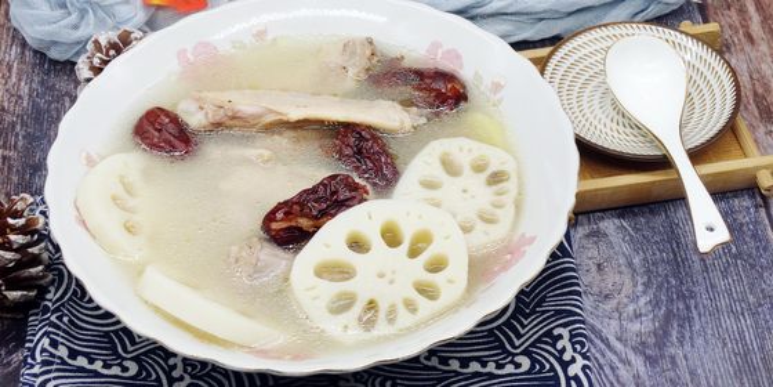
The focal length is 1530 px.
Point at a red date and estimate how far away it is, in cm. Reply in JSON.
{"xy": [312, 209], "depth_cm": 64.9}
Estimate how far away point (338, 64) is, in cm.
72.8
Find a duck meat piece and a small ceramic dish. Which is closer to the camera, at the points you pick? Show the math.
Duck meat piece: at (290, 112), depth ≈ 69.3 cm
Small ceramic dish: at (612, 119), depth ≈ 77.1 cm
Depths: 69.3 < 77.1
Closer to the camera: duck meat piece
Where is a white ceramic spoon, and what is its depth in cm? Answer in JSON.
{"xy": [661, 114], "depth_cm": 75.2}
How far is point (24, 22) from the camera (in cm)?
85.5
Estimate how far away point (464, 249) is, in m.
0.635
